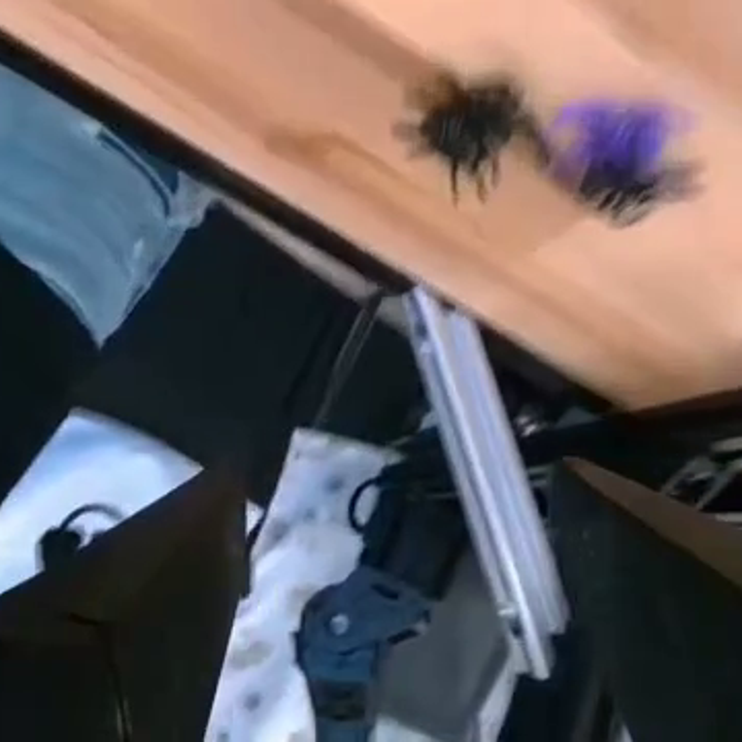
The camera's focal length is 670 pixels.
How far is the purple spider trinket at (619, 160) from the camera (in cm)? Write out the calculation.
Physical size: about 2.6 cm
Endpoints: (553, 170), (663, 155)
Size in pixels = sqrt((663 - 553)^2 + (170 - 155)^2) = 111 px
Distance = focal length * physical size / size in pixels = 670 * 2.6 / 111 = 15.7 cm
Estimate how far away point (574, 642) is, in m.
0.24
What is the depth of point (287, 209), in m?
0.25
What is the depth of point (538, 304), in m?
0.23
